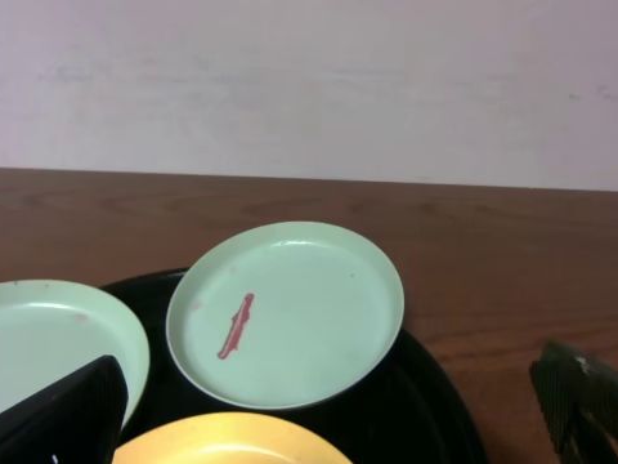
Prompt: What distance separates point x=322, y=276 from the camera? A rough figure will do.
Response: 0.38 metres.

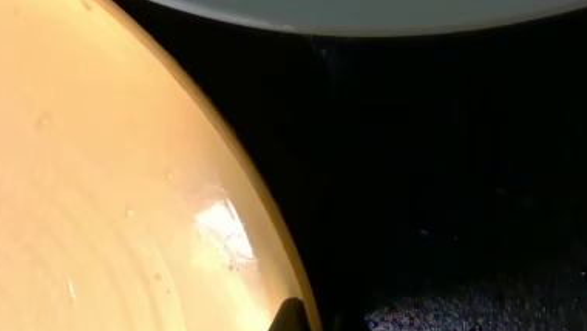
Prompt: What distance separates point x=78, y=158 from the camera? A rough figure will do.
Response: 0.11 metres.

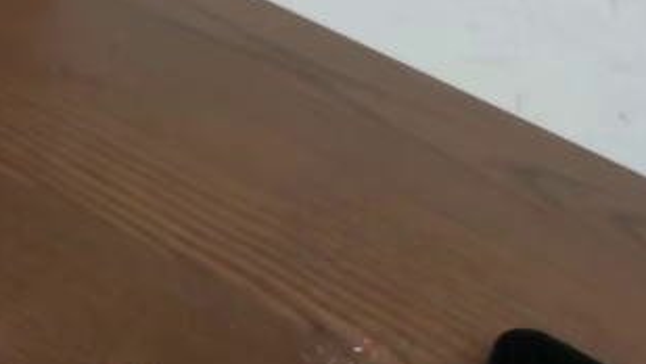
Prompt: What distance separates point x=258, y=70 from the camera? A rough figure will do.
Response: 0.53 metres.

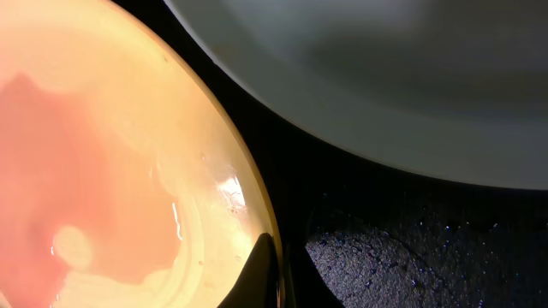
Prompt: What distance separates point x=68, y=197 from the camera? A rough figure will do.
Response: 0.12 metres.

